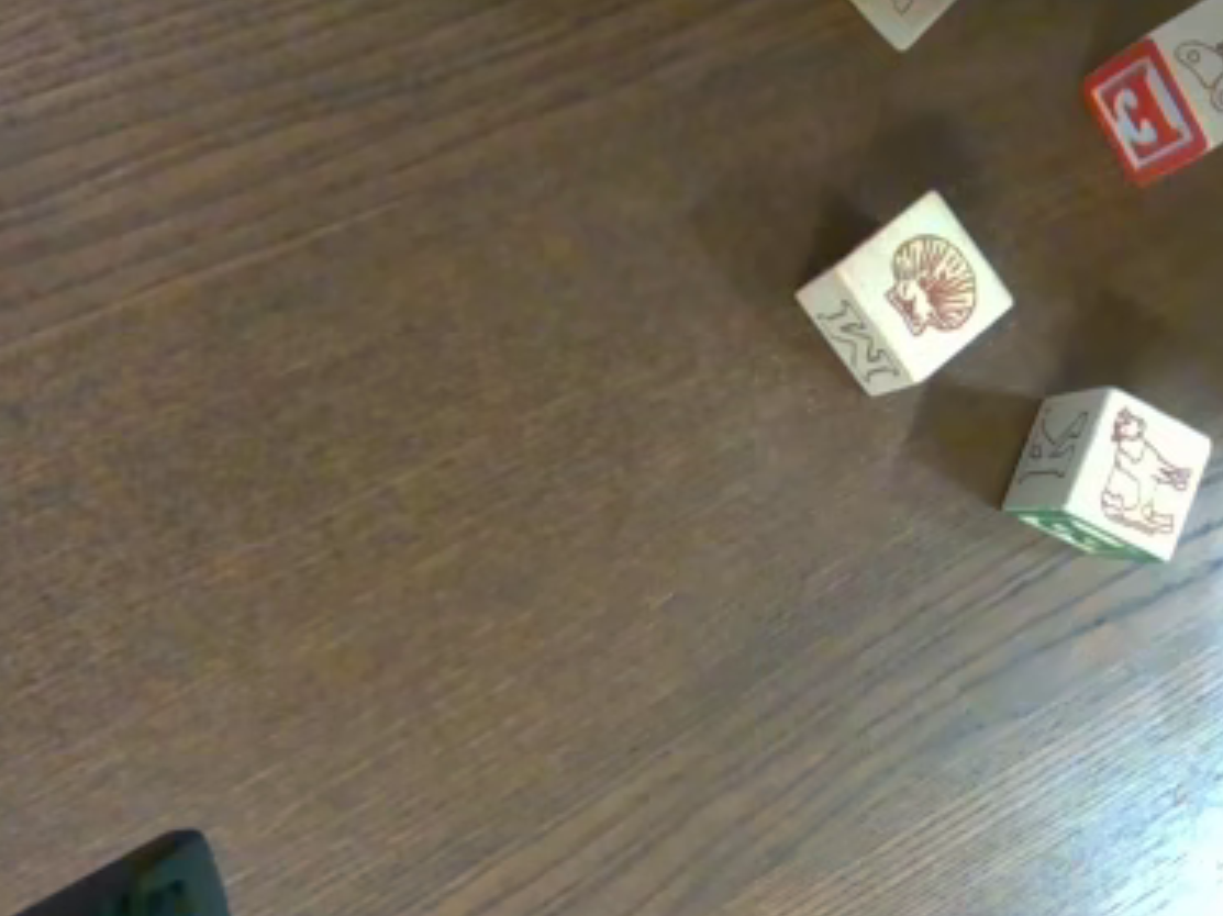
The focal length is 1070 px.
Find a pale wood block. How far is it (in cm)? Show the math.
Location: (1109, 459)
Edges: (1030, 442), (1189, 505)
Size in pixels = √((1189 − 1030)² + (505 − 442)²) = 171 px
Actual size ≈ 3.8 cm
Distance = focal length × actual size / size in pixels = 1070 × 3.8 / 171 = 23.8 cm
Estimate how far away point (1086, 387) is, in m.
0.269
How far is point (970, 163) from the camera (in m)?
0.262
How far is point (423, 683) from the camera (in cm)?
22.8
